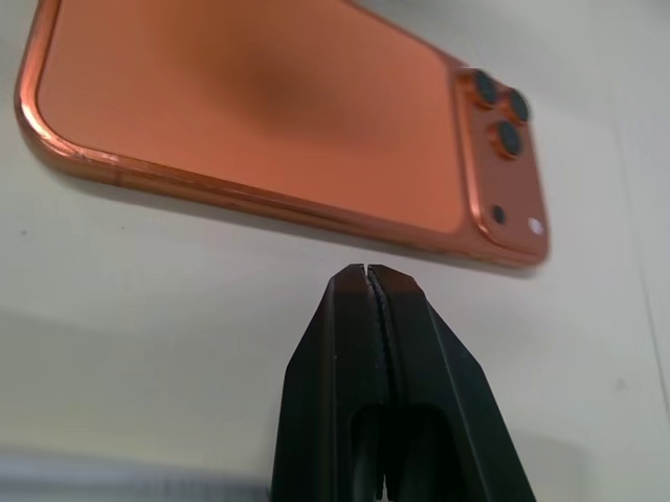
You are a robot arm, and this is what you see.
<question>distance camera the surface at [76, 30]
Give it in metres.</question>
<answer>0.094 m</answer>
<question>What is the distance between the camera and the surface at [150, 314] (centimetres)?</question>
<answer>9.2 cm</answer>
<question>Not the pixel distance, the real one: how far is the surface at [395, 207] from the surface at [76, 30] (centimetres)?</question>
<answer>9.3 cm</answer>
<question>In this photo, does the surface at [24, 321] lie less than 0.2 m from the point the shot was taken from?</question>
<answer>yes</answer>
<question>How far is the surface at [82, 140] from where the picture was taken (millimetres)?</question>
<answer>89 mm</answer>
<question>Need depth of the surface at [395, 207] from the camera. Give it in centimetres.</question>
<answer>12.8 cm</answer>
